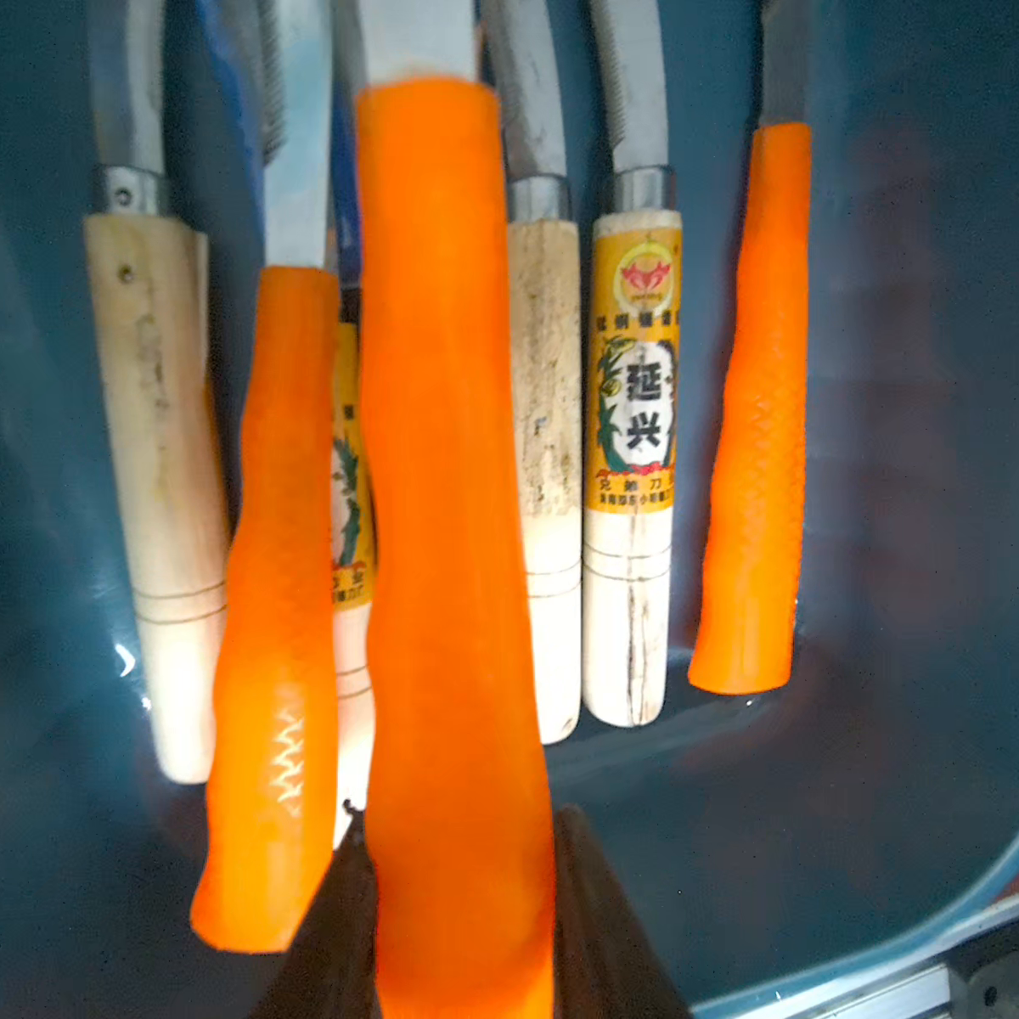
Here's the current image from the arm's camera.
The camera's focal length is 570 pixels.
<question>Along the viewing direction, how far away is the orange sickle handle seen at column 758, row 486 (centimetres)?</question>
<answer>about 16.0 cm</answer>
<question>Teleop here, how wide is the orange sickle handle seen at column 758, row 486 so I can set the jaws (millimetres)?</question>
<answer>about 21 mm</answer>
